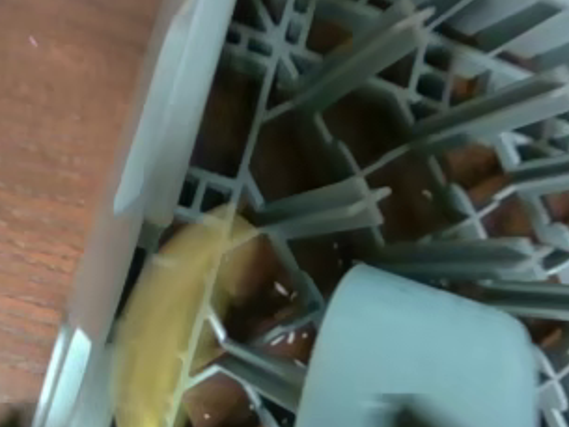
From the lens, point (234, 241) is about 22.9 cm away.
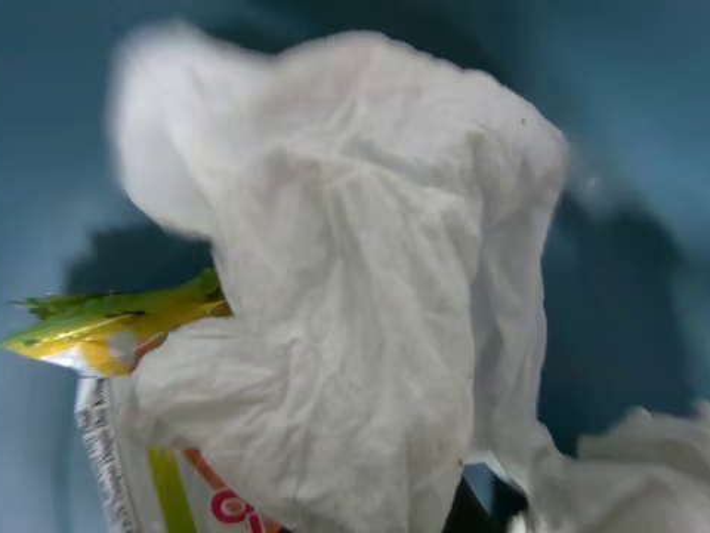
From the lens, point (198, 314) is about 9.9 cm away.
